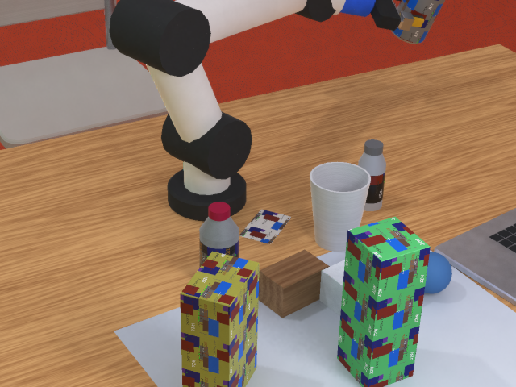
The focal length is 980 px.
**Of the cup seen at (337, 205) and the box seen at (381, 301), which has the smaller depth?**
the box

**Which has the larger distance to the camera, the surface at (160, 33) or the surface at (110, 147)?**
the surface at (110, 147)

**Which one is more distant from the lens: the surface at (448, 192) or the block seen at (291, 283)?**
the surface at (448, 192)

**How much distance separates the camera from the surface at (230, 211)?**
approximately 1.56 m

**Relative to the surface at (185, 275), how far back does the surface at (461, 172) sit?**
approximately 0.28 m

**Range to the surface at (219, 233)?**
approximately 1.36 m

**Quick check: how far is the box seen at (381, 301) from the surface at (219, 233)?**
approximately 0.29 m

**What's the length of the vector from the block seen at (291, 283) to the cup seen at (337, 205)?**
approximately 0.16 m

